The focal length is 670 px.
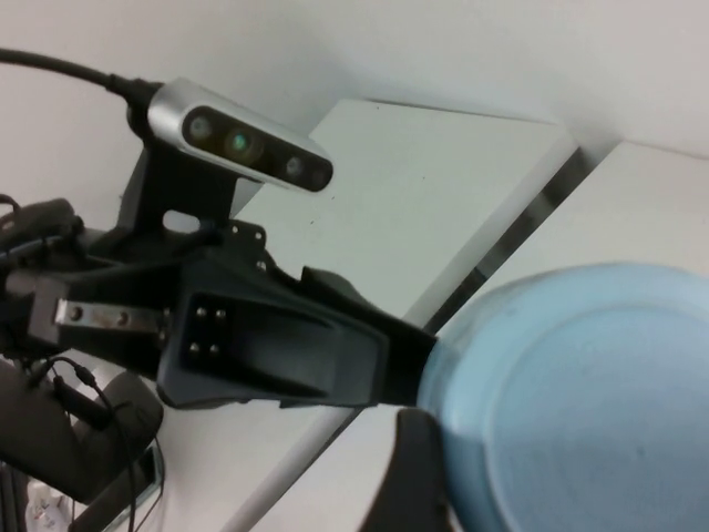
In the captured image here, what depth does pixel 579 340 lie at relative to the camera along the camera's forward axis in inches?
4.13

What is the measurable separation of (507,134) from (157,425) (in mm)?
598

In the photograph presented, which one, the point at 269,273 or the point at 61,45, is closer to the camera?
the point at 269,273

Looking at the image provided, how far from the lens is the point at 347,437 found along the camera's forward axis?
2.288 feet

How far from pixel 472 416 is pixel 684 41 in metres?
0.525

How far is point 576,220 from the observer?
0.689 meters

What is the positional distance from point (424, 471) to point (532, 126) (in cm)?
81.0

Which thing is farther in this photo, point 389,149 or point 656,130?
point 389,149

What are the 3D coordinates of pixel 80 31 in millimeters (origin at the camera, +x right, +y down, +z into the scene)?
(-404, -370, 1008)

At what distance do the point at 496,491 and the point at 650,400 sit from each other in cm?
2.7

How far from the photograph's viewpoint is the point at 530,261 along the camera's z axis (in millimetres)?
695

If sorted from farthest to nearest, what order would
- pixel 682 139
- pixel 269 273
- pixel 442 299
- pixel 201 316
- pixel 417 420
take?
pixel 442 299 → pixel 682 139 → pixel 269 273 → pixel 201 316 → pixel 417 420

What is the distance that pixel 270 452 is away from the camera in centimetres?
73.5

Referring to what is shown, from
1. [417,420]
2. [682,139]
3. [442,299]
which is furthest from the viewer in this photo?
[442,299]

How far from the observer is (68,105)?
105.0 cm

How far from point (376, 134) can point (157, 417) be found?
55.6 cm

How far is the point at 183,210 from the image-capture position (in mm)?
275

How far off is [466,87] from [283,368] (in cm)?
74.8

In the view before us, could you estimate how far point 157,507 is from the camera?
80.6cm

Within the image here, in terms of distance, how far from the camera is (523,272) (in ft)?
2.264

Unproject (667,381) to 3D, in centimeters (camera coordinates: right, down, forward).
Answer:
(4.7, 1.5, 10.2)

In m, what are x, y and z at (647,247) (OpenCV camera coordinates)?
(0.265, -0.030, 0.609)

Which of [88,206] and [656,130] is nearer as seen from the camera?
[656,130]
